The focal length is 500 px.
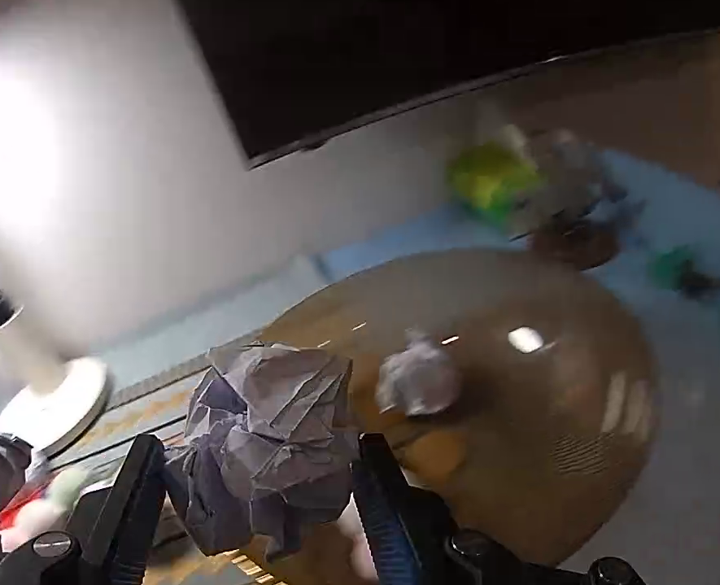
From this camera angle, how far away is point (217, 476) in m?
0.10

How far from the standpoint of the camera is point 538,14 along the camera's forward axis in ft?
1.45

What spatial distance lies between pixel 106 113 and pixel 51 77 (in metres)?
0.07

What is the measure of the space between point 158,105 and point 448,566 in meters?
0.51

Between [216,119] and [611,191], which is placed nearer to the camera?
[611,191]

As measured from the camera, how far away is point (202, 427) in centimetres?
11.0

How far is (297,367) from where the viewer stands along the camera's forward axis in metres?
0.12

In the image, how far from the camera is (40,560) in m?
0.06

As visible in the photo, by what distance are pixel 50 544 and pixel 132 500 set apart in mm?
22

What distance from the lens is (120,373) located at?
503mm

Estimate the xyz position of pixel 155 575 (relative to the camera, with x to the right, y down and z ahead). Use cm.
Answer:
(-13.0, 19.2, 27.9)

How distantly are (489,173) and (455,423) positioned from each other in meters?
0.31

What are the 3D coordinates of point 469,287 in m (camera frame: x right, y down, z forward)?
(0.081, -0.004, 0.365)

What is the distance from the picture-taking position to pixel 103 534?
0.238 ft

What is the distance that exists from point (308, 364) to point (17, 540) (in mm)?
310

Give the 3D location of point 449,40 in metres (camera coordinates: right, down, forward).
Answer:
(0.094, -0.236, 0.429)

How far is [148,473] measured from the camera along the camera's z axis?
0.318 ft

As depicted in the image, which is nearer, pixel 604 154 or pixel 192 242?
pixel 604 154

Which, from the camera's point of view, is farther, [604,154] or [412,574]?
[604,154]

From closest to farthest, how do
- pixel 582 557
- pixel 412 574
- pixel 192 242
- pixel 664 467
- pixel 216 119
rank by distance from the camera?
pixel 412 574 → pixel 582 557 → pixel 664 467 → pixel 216 119 → pixel 192 242

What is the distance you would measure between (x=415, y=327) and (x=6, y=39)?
0.48 metres

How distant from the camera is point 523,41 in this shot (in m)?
0.45

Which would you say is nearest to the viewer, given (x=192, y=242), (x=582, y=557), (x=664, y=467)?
(x=582, y=557)
